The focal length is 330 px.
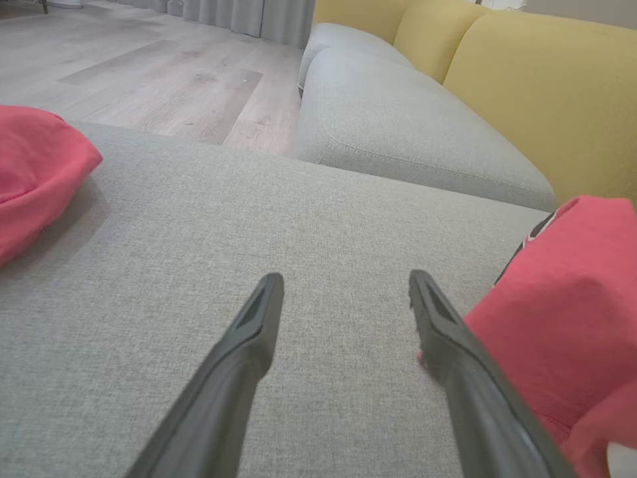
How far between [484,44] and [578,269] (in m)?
1.40

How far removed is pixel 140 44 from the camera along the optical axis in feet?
7.01

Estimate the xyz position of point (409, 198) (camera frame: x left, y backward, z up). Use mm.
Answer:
(-106, -373, 47)

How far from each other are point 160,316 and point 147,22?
331.5 cm

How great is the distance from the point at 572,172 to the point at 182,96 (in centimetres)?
155.4

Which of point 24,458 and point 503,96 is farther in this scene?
point 503,96

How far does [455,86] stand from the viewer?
4.497ft

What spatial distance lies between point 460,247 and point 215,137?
1.18 m

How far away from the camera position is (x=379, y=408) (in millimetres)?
168

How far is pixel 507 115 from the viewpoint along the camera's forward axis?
96.6 cm

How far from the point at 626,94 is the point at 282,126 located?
4.051 ft

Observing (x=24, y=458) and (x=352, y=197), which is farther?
(x=352, y=197)

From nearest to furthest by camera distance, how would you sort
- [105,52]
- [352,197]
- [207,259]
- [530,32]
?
1. [207,259]
2. [352,197]
3. [530,32]
4. [105,52]

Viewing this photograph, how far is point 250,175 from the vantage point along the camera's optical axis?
34.0 cm

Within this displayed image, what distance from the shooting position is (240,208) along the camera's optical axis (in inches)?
11.24

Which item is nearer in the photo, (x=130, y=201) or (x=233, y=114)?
(x=130, y=201)

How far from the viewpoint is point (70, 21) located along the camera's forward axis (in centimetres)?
223.0

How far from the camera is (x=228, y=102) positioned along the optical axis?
1.62 m

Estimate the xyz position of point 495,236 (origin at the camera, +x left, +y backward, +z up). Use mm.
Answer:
(-191, -334, 3)

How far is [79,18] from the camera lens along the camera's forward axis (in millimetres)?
2348

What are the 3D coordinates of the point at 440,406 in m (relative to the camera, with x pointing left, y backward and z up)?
(-0.069, -0.173, -0.095)

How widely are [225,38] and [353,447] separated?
3.36 metres

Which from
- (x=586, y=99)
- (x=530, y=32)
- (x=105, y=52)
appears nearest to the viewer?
(x=586, y=99)
